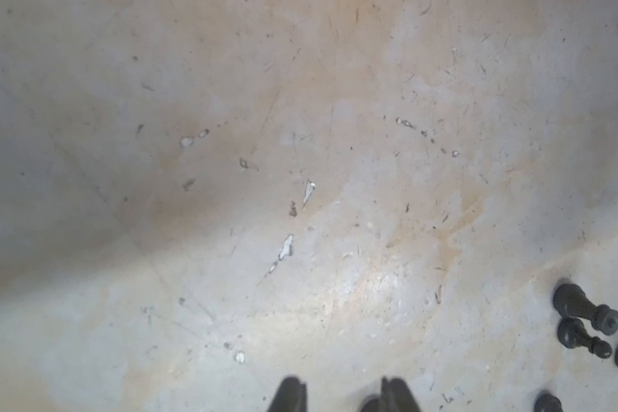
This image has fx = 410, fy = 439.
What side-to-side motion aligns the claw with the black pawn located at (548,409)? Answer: Right: 11.5 centimetres
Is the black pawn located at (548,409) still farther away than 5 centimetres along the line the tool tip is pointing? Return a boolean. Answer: True
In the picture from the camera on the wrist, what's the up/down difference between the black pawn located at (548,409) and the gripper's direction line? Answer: Down: 12.0 centimetres
